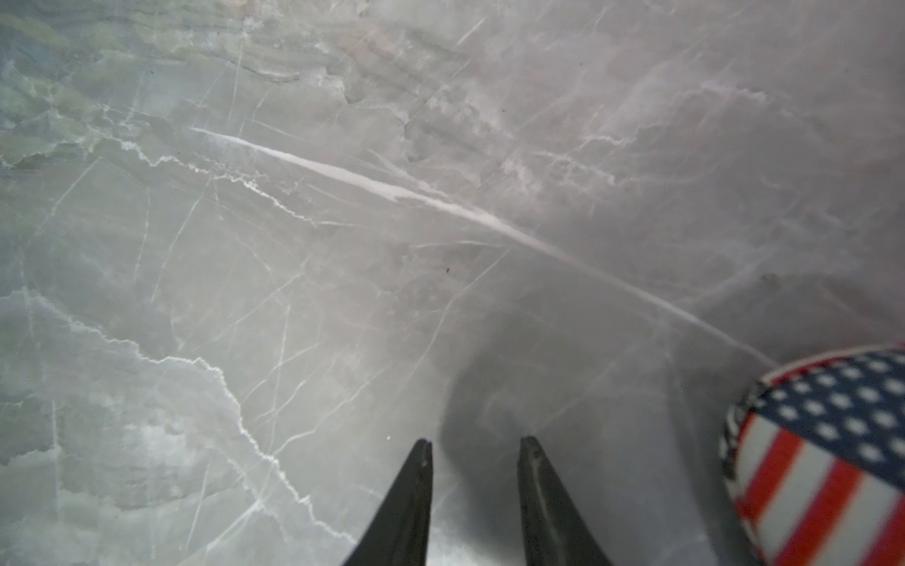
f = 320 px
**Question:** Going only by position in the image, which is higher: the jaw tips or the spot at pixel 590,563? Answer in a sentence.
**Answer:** The jaw tips are higher in the image.

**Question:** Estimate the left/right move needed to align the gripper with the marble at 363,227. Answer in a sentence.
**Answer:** I need to move sideways to line up with the marble at 363,227, and the move is 42 mm left.

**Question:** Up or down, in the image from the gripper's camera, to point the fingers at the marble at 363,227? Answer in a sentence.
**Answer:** In image space, the end effector points at the marble at 363,227 after moving up.

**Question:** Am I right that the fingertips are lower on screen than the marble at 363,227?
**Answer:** Yes.

